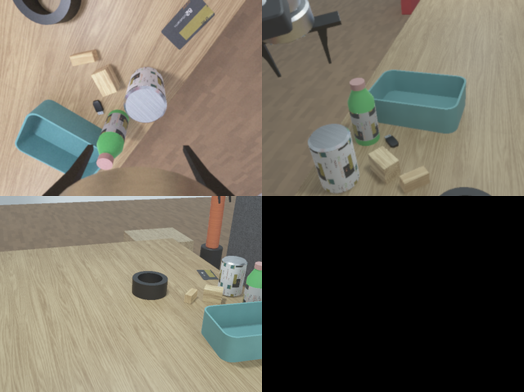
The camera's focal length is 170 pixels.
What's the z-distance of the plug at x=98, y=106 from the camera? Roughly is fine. 42 cm
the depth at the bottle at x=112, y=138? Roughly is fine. 33 cm
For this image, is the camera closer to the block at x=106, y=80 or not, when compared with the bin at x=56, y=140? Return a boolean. true
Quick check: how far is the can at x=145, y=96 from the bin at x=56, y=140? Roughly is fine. 35 cm
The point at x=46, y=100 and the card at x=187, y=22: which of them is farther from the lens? the point at x=46, y=100
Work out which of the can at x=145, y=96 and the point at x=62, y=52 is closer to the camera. the can at x=145, y=96
